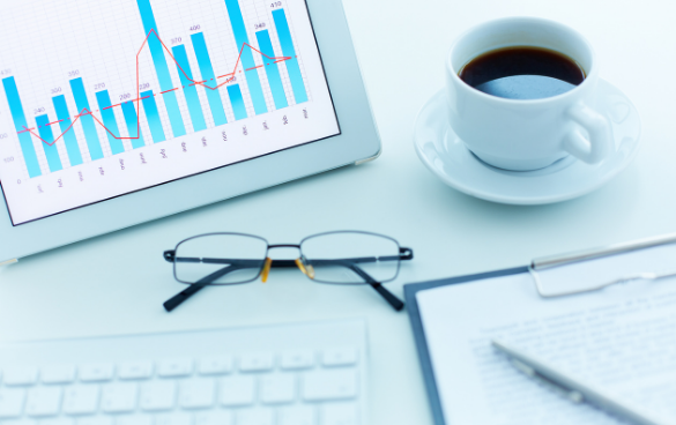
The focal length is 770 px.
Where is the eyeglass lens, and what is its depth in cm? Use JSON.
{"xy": [351, 258], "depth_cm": 44.5}
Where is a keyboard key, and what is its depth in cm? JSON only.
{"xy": [329, 385], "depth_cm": 38.0}
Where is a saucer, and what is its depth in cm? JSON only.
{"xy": [525, 181], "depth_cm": 44.7}
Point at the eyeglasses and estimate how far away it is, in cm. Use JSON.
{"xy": [312, 261], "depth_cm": 44.2}
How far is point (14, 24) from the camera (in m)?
0.45
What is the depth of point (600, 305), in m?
0.39
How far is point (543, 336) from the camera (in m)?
0.38
